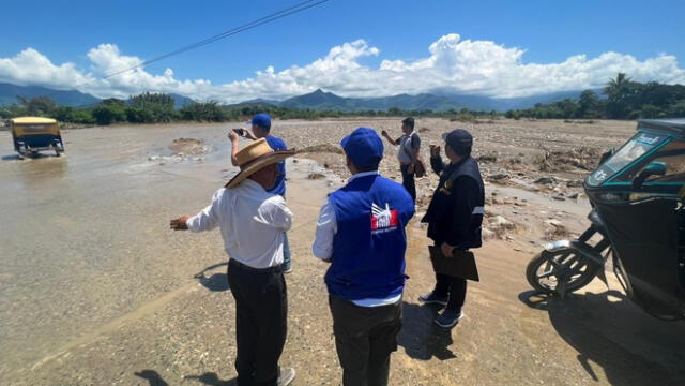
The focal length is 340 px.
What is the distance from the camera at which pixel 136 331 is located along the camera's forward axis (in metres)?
3.45

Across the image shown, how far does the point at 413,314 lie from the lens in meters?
3.75

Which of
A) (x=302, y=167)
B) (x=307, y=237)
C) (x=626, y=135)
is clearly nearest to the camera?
(x=307, y=237)

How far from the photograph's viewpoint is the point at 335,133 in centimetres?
2717

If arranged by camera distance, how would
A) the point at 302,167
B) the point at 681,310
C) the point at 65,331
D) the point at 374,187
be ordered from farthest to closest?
the point at 302,167 > the point at 65,331 > the point at 681,310 > the point at 374,187

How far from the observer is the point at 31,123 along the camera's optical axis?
15.0m

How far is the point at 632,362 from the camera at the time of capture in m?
2.98

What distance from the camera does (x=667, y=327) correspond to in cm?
347

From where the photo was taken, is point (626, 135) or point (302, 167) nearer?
point (302, 167)

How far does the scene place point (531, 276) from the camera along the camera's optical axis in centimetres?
394

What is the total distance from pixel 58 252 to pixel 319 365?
4.99 metres

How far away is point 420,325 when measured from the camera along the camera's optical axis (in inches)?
140

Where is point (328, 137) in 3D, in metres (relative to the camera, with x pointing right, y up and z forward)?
(-1.01, 3.85, 23.52)

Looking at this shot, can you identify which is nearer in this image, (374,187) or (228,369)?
(374,187)

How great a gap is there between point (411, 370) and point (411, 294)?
1.25 metres

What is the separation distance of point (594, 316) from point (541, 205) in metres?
4.50

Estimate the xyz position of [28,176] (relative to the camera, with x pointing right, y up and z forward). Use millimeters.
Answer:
(-10752, 568, 11523)

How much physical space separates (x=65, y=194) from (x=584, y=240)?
1149 cm

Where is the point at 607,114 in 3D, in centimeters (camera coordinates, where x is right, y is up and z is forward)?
(4443, 1319, 5647)

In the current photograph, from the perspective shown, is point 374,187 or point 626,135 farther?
point 626,135

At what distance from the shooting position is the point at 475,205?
2.97 metres

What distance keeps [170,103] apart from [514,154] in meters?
64.6

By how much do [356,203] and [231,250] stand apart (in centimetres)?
96
